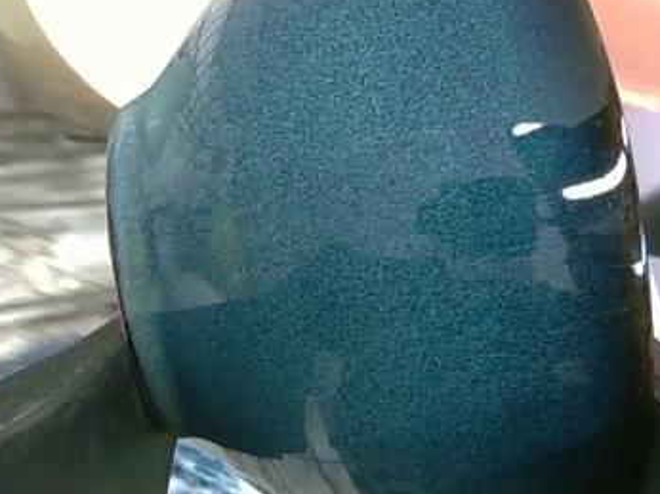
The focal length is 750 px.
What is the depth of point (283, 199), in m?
0.090
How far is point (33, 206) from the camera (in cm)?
33.7
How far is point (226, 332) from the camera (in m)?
0.096
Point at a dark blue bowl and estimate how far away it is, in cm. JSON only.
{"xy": [391, 205], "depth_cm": 8.6}
